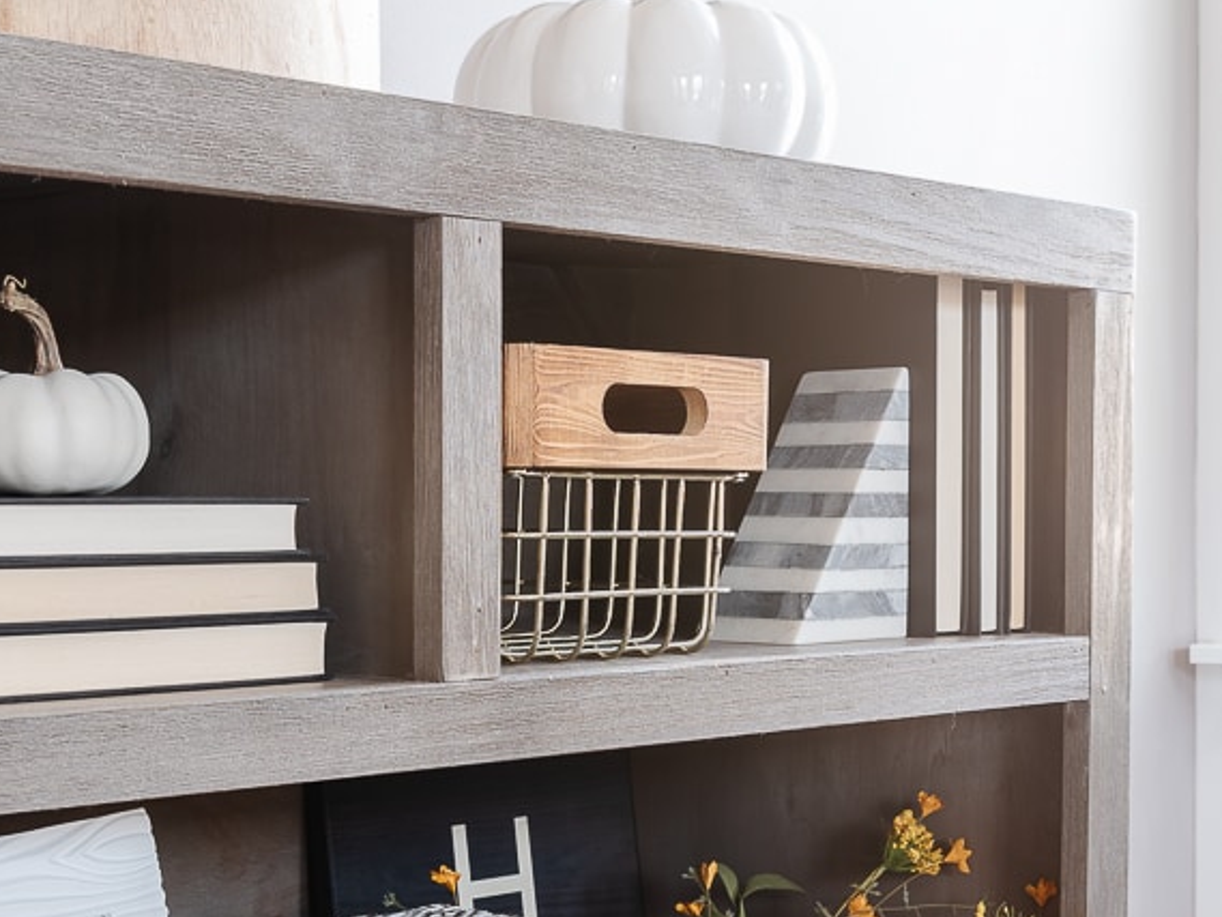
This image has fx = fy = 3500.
- depth of the small white pumpkin at x=658, y=63
- 6.9 feet
